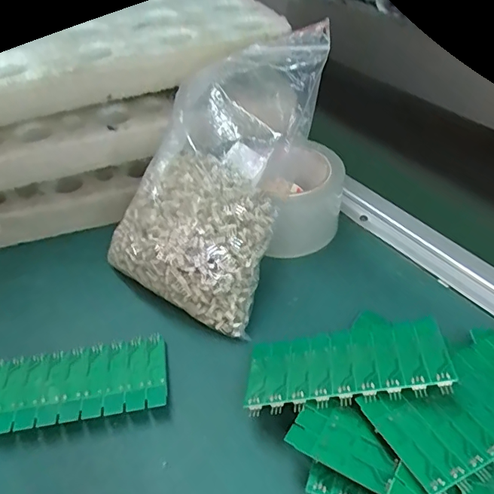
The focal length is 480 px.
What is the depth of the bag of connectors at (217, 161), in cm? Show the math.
Edge pixels: (325, 19), (225, 335)
Physical size ≈ 25.2 cm
Apparent size = √((325 - 225)² + (335 - 19)²) = 331 px
Distance from the camera = focal length × physical size / apparent size = 480 × 25.2 / 331 = 36.5 cm
